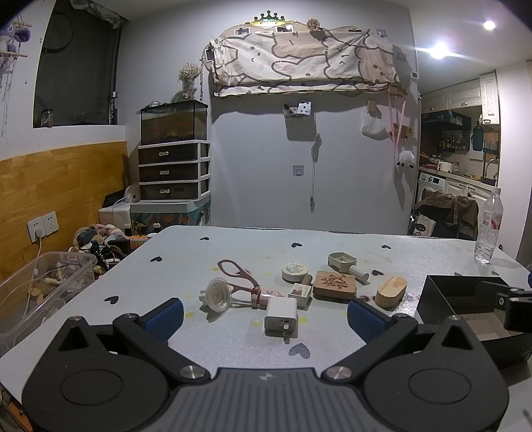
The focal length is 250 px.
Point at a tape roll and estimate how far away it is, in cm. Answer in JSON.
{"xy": [294, 272], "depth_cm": 47.9}
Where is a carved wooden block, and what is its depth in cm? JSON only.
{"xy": [335, 284], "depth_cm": 42.8}
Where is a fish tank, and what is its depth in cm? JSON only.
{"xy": [174, 125], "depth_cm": 103.2}
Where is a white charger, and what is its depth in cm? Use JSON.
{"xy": [281, 315], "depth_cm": 33.6}
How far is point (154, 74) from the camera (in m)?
1.095
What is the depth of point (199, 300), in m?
0.413
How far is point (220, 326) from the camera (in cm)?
35.3
